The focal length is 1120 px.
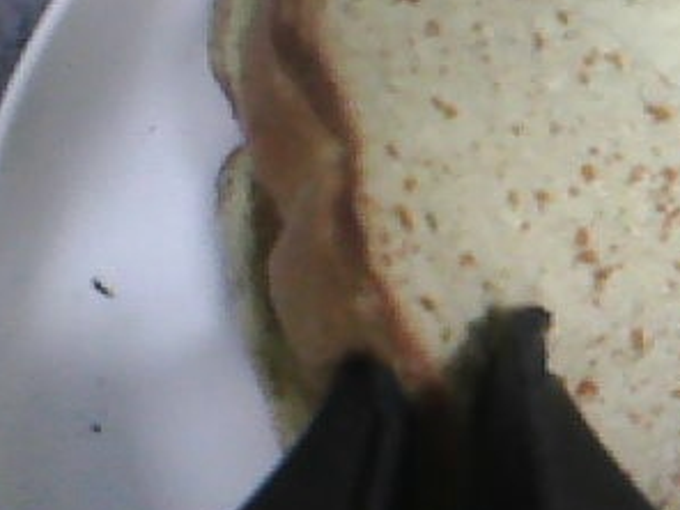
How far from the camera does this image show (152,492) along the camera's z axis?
0.494 feet

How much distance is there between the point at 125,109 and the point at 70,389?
36 millimetres

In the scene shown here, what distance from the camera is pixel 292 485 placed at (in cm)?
9.6

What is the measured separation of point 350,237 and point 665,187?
41 millimetres

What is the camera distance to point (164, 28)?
14.7 cm

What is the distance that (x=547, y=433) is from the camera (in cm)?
10.2

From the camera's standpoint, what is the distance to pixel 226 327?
15.4 centimetres

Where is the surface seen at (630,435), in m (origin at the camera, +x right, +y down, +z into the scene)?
(0.034, 0.021, 0.132)

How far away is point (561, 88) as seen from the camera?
0.441ft

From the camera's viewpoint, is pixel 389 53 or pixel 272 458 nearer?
pixel 389 53

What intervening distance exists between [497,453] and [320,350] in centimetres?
3.4

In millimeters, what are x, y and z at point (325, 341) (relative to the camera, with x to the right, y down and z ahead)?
(-2, 10, 133)

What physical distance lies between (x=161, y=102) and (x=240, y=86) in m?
0.014

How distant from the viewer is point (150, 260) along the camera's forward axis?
152 mm

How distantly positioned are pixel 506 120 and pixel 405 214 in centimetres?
1.8

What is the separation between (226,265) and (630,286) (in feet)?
0.177

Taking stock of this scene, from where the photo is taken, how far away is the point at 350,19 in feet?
0.423

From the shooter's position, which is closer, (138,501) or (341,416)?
(341,416)

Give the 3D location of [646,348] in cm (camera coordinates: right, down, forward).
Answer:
(3.7, 1.1, 13.3)

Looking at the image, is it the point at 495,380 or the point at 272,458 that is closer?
the point at 495,380

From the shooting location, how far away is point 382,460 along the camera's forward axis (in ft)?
0.334
